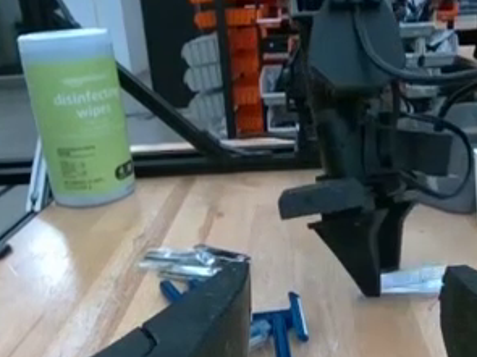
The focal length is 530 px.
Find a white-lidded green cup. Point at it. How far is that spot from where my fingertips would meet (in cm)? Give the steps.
Where the fingertips would meet: at (341, 282), depth: about 10.9 cm
White-lidded green cup: at (65, 55), depth: about 58.8 cm
Ahead = object depth - fingertip depth = 58.8 - 10.9 = 47.9 cm
Right of the fingertips: about -26.4 cm
Down from the fingertips: about -17.3 cm
Total distance = sqrt(ahead^2 + right^2 + down^2) = sqrt(47.9^2 + (-26.4)^2 + (-17.3)^2) = 57.4 cm
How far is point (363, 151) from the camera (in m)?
0.39
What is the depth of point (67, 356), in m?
0.39
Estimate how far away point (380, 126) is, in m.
0.39
